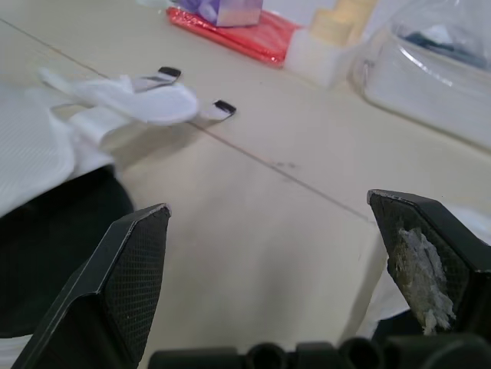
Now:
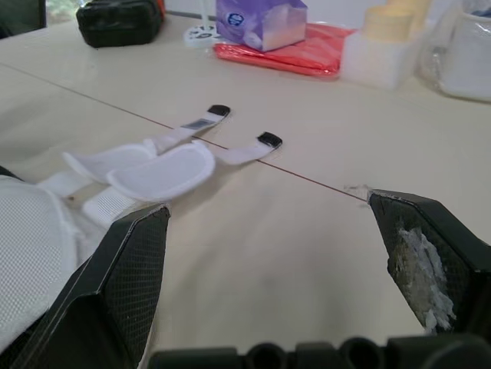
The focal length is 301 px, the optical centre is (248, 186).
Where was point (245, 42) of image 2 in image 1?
[200, 13]
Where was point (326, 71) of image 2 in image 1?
[272, 58]
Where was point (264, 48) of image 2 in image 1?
[218, 23]
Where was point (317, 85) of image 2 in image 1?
[262, 70]
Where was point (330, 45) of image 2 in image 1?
[279, 36]
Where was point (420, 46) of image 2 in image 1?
[355, 55]
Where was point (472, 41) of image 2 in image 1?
[393, 59]
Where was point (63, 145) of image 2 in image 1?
out of view
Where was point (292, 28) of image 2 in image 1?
[248, 11]
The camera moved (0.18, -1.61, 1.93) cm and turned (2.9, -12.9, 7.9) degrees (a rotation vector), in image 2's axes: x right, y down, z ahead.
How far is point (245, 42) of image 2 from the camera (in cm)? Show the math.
Same point in image 1: (200, 13)
Lens distortion: small
With the camera's turn undone = (200, 13) rotated by (-2.9, 12.9, -7.9) degrees = (247, 39)
Disparity in y = 39 - 42 = -3 px, too small to triangulate
Depth by eye ≈ 45.8 cm
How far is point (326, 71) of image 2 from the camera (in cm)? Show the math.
Same point in image 1: (272, 58)
Lens distortion: small
With the camera's turn undone = (272, 58) rotated by (-2.9, 12.9, -7.9) degrees = (324, 64)
Disparity in y = 64 - 71 = -7 px, too small to triangulate
Depth by eye ≈ 40.6 cm
